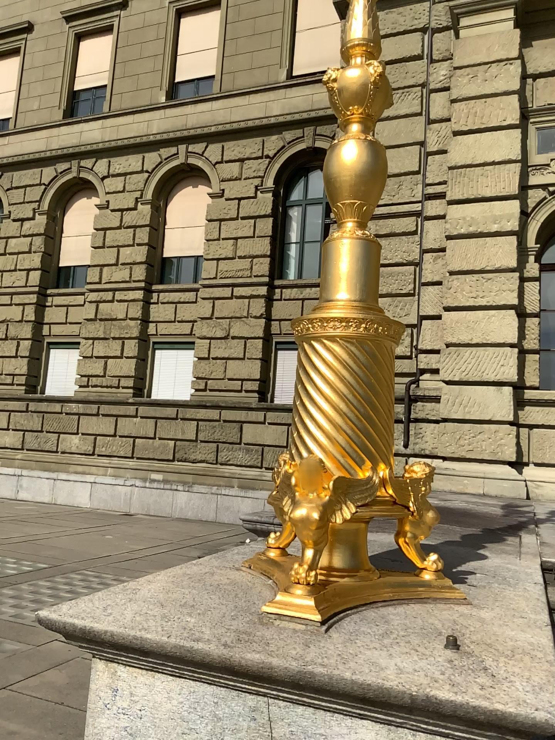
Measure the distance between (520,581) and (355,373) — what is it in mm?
1159

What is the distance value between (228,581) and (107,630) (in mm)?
564

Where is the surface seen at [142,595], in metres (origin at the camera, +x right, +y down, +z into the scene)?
(-0.44, 0.76, 2.02)

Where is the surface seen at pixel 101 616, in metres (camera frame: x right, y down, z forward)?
(-0.52, 0.75, 1.83)

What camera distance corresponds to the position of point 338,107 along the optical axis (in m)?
2.41

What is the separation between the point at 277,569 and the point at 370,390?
0.76 m

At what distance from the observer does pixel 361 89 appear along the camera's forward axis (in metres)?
2.40

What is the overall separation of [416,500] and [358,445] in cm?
36

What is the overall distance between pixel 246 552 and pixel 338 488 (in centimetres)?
87

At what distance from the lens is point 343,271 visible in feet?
7.29

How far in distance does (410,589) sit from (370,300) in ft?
3.35

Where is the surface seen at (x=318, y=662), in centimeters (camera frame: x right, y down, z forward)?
(10, 75, 155)

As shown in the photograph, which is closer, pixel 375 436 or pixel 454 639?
pixel 454 639

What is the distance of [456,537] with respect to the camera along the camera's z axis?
3.27 metres

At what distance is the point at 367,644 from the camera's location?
164cm

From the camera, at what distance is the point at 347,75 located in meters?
2.42

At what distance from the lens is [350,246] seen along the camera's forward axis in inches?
87.0

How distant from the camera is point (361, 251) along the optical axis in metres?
2.21

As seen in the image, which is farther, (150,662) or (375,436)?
(375,436)

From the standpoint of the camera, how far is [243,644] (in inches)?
65.2
